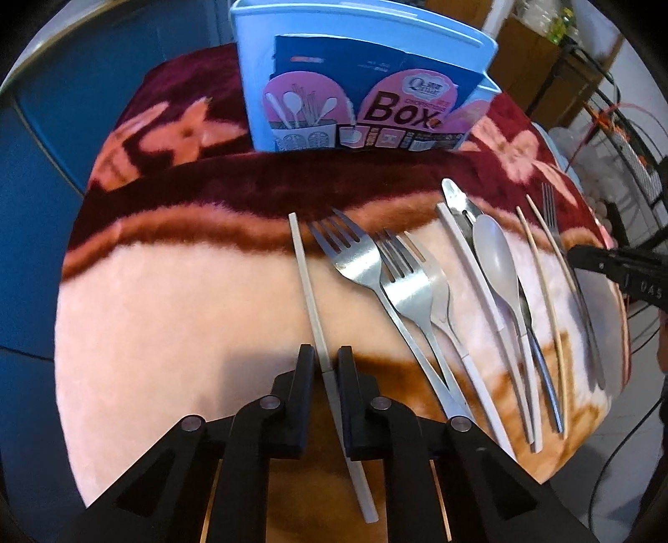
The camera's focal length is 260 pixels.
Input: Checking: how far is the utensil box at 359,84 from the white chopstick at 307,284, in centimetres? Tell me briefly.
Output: Roughly 11.6 centimetres in a straight line.
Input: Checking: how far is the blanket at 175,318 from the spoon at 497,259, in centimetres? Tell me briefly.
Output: Roughly 19.4 centimetres in a straight line.
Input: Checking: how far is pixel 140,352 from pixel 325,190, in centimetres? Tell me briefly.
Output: Roughly 14.8 centimetres in a straight line.
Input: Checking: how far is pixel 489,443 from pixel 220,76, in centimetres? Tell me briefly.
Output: Roughly 37.0 centimetres in a straight line.
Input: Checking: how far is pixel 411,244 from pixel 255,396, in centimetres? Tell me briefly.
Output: Roughly 11.8 centimetres in a straight line.
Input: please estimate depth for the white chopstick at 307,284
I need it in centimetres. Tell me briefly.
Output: 13.4 centimetres or so.
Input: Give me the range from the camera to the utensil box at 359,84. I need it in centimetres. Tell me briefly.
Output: Estimated at 10.8 centimetres.
